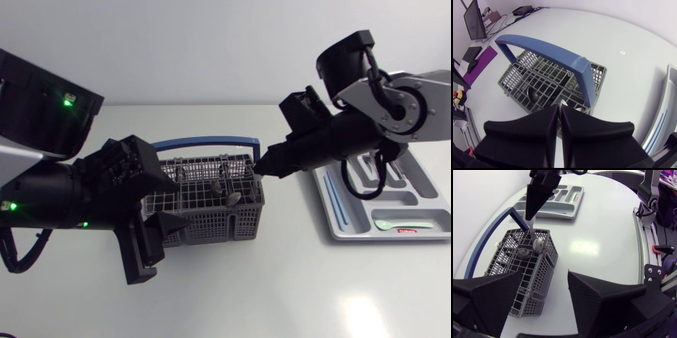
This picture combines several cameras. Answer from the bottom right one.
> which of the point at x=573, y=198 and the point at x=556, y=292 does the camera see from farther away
The point at x=573, y=198.
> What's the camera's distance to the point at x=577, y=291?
Around 78 millimeters.
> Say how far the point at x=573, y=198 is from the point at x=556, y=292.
Around 472 millimeters.
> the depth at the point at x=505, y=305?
Around 70 millimeters.
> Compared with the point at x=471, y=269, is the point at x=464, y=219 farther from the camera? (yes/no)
Yes.
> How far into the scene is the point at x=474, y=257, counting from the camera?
Around 124 millimeters.
